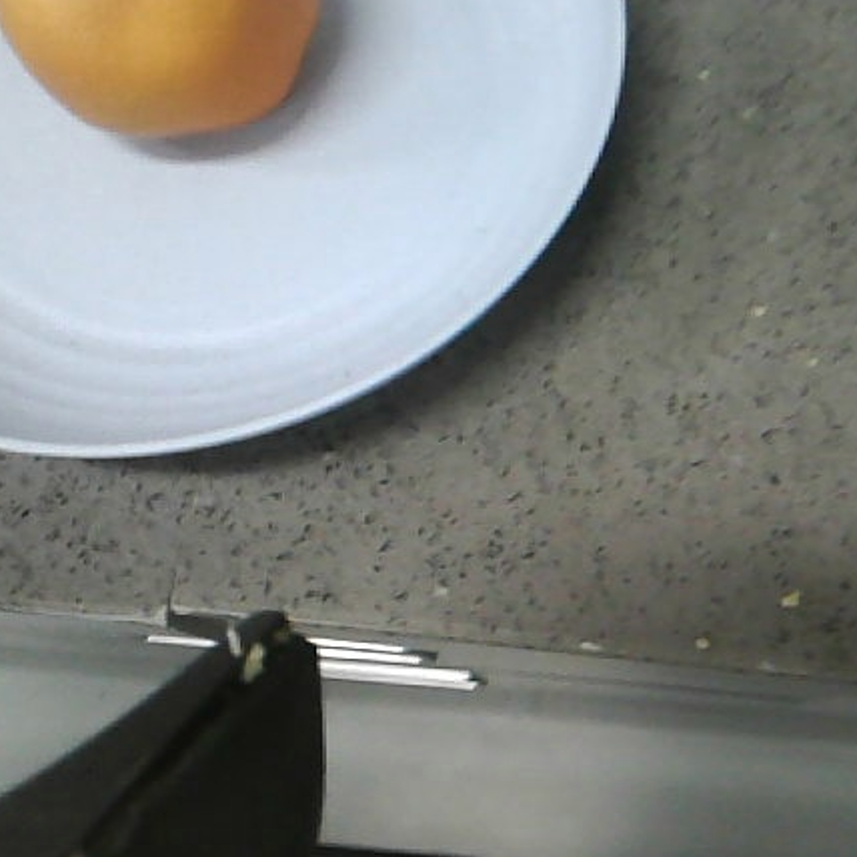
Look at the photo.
My fingers vs the orange: how far apart, left to right in cm? Answer in a sentence.
=> It's 9.9 centimeters left.
What is the depth gap between the gripper fingertips and the plate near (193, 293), along the approach direction only in cm? Tell me briefly.
=> Around 14.9 centimeters to go.
What side-to-side motion aligns the claw with the plate in cm? Tell me briefly.
=> Just about 10.2 centimeters left.
From the wrist camera's point of view, how high or low is the orange relative to the gripper's aim in cm? Tell me briefly.
=> About 6.9 centimeters up.
